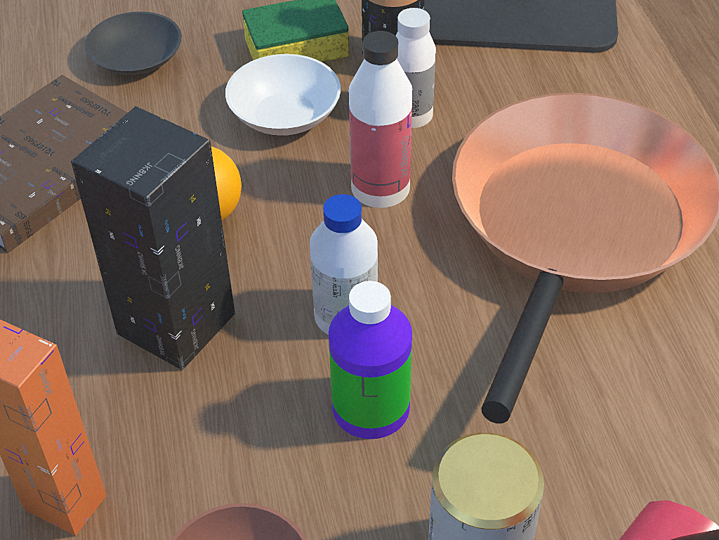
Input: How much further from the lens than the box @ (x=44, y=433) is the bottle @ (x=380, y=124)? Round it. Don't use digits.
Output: nine inches
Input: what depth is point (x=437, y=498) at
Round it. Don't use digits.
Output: thirty-one inches
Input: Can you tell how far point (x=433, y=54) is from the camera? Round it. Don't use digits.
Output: forty-four inches
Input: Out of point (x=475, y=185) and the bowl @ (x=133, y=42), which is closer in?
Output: point (x=475, y=185)
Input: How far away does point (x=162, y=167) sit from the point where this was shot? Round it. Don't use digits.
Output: thirty-four inches
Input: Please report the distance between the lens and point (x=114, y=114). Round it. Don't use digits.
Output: forty-six inches
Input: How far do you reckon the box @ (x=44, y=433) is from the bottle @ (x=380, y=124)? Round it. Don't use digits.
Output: sixteen inches
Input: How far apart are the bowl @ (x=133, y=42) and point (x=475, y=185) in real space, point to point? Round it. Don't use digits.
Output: seventeen inches
